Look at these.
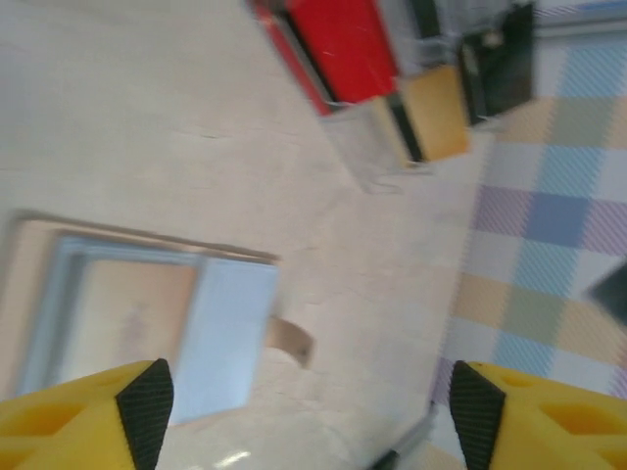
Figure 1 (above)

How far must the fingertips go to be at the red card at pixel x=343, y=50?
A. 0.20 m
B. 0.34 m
A
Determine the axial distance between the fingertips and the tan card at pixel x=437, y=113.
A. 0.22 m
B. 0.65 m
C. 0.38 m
A
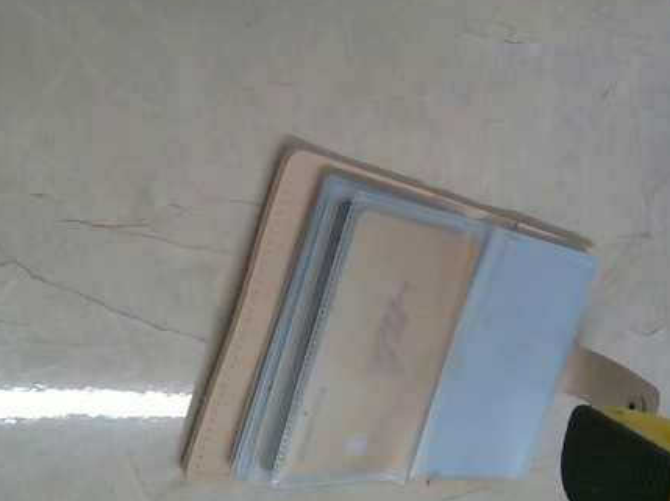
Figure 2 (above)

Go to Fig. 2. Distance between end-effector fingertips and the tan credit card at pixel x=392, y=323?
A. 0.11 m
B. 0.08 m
A
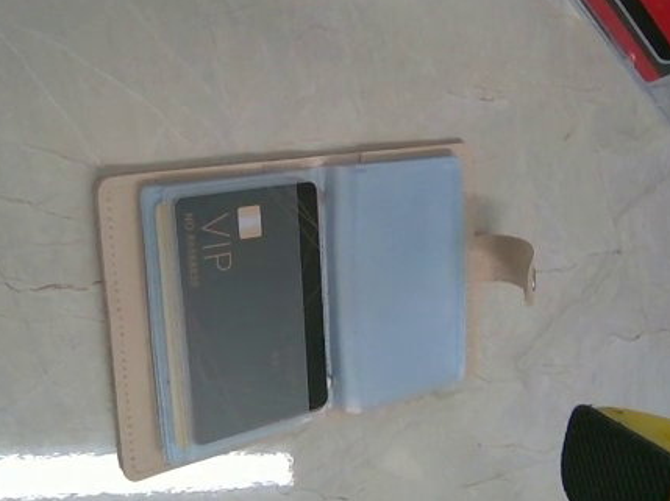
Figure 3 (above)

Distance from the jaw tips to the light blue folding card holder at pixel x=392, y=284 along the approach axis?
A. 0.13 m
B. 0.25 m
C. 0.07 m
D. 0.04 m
A
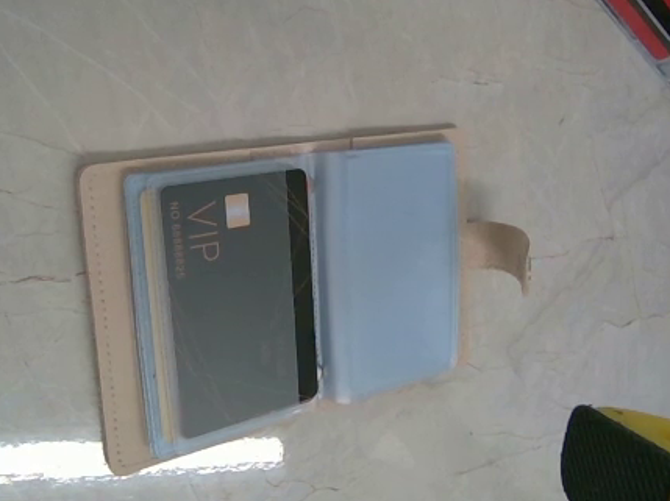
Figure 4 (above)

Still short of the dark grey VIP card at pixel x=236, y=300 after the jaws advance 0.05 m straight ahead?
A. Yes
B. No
A
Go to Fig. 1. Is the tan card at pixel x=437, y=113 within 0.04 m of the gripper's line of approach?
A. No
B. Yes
A
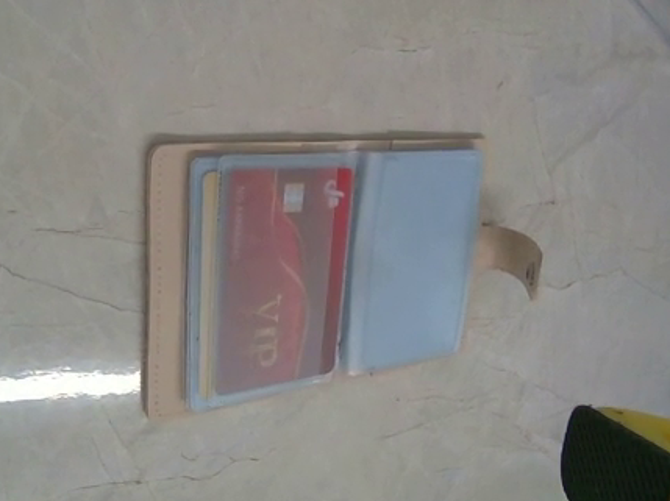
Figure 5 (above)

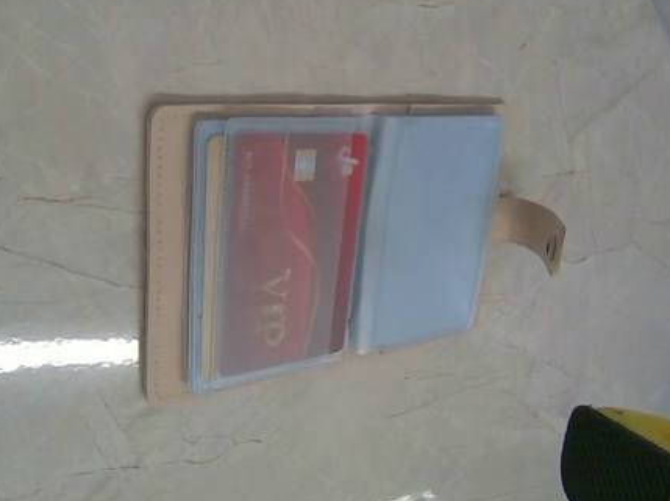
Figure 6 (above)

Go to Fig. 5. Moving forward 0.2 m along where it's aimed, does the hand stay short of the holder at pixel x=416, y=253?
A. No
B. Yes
A
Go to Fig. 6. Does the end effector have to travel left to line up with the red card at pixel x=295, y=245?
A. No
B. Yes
A
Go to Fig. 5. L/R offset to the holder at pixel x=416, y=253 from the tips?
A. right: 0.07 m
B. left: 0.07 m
A
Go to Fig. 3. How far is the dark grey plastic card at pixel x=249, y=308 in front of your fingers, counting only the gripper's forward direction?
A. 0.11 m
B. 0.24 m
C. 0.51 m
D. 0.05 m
A
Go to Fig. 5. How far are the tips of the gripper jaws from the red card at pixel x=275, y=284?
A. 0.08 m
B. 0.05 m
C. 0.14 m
C
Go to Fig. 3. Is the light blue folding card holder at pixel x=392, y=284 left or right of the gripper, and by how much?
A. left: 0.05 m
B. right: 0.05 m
B
